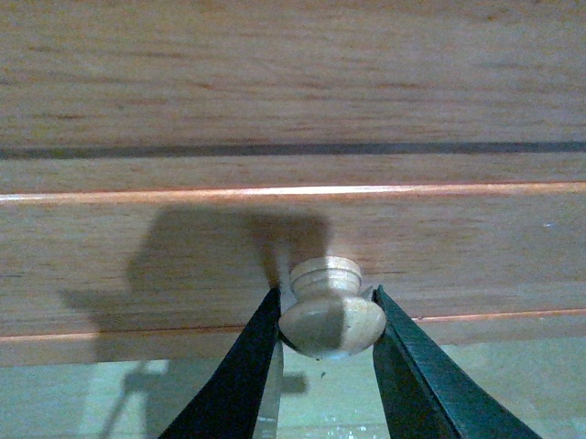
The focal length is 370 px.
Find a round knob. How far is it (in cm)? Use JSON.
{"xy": [330, 315], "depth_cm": 7.5}
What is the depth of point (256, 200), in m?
0.065
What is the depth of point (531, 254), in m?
0.090
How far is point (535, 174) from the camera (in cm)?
6.7
